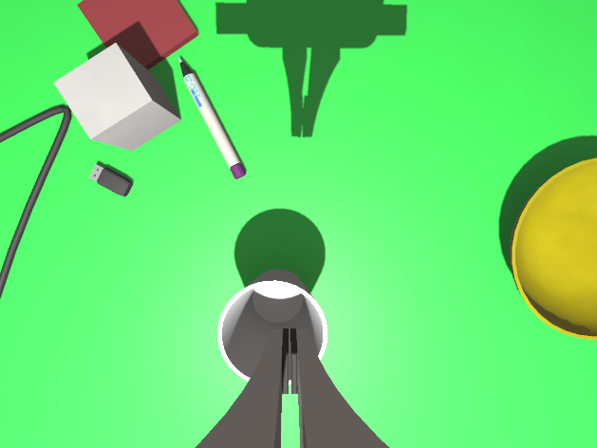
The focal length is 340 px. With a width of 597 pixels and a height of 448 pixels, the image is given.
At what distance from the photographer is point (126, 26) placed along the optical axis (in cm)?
29.9

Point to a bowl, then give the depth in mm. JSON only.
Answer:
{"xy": [562, 251], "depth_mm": 327}

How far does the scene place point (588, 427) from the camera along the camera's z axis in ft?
1.14

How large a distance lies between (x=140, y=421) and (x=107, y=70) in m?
0.32

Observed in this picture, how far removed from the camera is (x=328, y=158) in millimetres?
320

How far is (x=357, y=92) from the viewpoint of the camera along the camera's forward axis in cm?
31.5

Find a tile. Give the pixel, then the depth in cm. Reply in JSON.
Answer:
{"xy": [139, 25], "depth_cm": 29.9}

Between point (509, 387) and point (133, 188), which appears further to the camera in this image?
point (509, 387)

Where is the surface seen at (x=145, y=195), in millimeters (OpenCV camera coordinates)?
(-144, -27, 320)

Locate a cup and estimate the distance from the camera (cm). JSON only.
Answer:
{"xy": [267, 314], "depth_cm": 32.7}

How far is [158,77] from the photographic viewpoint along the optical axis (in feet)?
1.02

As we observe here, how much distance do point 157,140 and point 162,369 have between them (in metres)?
0.22

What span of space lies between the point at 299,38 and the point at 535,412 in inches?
17.04

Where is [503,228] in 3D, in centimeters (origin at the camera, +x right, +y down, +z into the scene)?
(19.7, 0.4, 32.8)

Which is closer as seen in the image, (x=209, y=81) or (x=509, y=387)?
(x=209, y=81)

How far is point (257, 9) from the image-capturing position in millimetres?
307

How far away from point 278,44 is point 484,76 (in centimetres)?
19.2

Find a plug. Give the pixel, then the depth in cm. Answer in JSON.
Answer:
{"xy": [111, 180], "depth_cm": 30.9}

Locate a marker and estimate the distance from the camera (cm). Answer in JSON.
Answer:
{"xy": [212, 121], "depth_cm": 30.4}

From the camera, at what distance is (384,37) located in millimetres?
311

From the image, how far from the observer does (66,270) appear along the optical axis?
0.33 m

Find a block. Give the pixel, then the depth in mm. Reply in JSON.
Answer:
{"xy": [117, 100], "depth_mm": 248}
